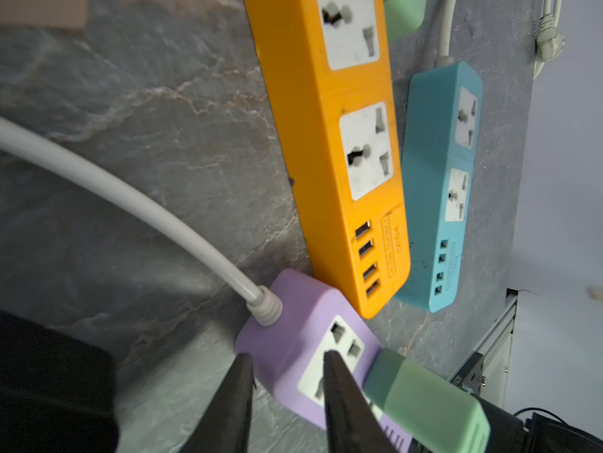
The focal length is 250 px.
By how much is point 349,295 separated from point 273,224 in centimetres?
5.0

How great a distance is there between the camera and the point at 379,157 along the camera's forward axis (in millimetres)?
123

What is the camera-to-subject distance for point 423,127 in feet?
0.60

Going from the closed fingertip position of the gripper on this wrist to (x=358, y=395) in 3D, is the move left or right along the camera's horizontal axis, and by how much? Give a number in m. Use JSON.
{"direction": "right", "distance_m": 0.024}

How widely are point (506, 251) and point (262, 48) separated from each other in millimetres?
486

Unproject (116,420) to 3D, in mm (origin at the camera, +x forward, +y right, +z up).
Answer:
(64, -48, -47)

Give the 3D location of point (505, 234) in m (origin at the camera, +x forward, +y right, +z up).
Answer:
(0.420, 0.314, -0.011)

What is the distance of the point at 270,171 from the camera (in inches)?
4.72

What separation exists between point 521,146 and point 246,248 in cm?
49.2

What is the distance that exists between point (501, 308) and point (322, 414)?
0.48 meters

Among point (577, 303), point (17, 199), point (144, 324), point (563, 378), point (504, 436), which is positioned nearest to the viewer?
point (17, 199)

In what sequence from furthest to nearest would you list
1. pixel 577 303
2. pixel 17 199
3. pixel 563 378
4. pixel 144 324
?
pixel 563 378 → pixel 577 303 → pixel 144 324 → pixel 17 199

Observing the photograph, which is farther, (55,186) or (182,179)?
(182,179)

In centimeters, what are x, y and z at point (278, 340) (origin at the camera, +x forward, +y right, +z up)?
(10.4, -1.0, -4.3)

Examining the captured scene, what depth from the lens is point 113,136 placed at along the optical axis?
7.8 centimetres

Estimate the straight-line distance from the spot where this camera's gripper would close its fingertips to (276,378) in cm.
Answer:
0.6

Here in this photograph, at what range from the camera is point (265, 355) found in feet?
0.34

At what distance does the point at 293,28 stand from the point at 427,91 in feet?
0.42

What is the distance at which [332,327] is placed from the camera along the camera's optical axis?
0.407 feet

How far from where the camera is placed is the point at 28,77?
0.06m

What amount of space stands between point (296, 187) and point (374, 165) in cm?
3.8

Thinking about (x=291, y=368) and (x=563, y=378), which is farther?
(x=563, y=378)

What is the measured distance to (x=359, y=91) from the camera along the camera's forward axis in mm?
108

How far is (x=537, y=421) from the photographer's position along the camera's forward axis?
0.29m

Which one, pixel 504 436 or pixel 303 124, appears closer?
pixel 303 124

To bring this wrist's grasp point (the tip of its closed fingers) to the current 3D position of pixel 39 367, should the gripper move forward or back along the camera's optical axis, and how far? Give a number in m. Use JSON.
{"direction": "back", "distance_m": 0.036}

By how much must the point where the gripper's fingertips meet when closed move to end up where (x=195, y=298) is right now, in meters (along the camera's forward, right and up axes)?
(0.009, -0.037, 0.022)
